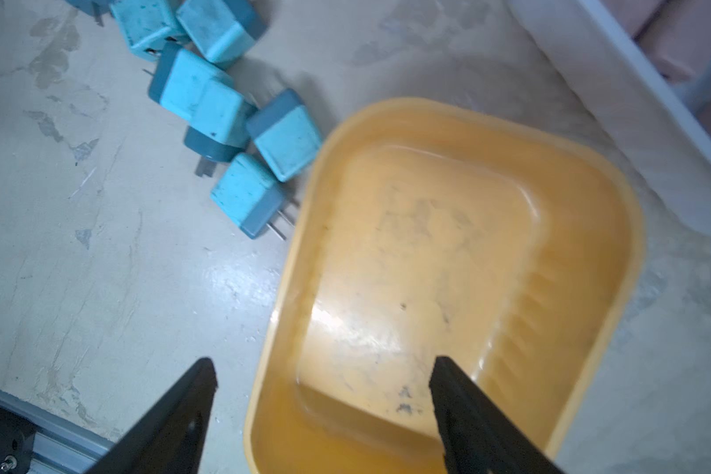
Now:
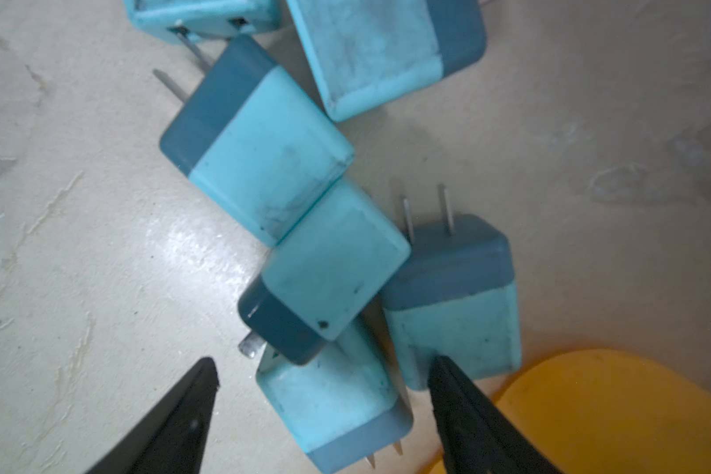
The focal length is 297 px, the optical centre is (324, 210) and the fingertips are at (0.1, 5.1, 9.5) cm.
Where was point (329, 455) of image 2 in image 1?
[250, 224]
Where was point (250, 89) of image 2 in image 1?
[174, 58]
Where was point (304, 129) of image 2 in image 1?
[197, 67]
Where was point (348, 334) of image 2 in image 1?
[242, 157]
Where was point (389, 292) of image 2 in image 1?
[248, 128]
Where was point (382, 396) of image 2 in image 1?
[265, 182]
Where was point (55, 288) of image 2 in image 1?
[122, 199]
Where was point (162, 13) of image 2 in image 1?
[140, 43]
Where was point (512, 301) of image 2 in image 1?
[301, 114]
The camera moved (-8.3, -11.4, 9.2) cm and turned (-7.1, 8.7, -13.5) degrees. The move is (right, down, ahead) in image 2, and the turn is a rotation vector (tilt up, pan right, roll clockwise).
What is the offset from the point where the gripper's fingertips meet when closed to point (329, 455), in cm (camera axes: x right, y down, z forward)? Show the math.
In image 1: (250, 224)
Lens distortion: small
Corrected for the turn = (250, 224) rotated by (7.1, -8.7, 13.5) degrees = (203, 163)
Shift in y = 163 - 455 = -292 px
Pixels from centre = 163 - 210 = -47 px
Depth = (focal length * move down - pixels from centre * move ahead) / shift = (297 * (-11.4) - (-47) * 9.2) / (-292) = (-3385.8 - (-432.4)) / (-292) = -2953.4 / (-292) = 10.1 cm
Right of the camera ≈ 0.2 cm
Down from the camera ≈ 7.8 cm
Offset = (right, down, depth) - fingertips = (0.2, 7.8, 10.1) - (0.1, 5.1, 9.5) = (0.1, 2.7, 0.6) cm
Between the fingers? no
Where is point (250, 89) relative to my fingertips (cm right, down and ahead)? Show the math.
In image 1: (174, 58)
Lens distortion: small, but non-square pixels can throw off triangulation
Depth ≈ 8.0 cm
Right of the camera ≈ -2.0 cm
Down from the camera ≈ -3.0 cm
Offset = (right, down, depth) - fingertips = (-2.0, -3.0, 8.0) - (0.1, 5.1, 9.5) = (-2.1, -8.1, -1.5) cm
Between the fingers? no
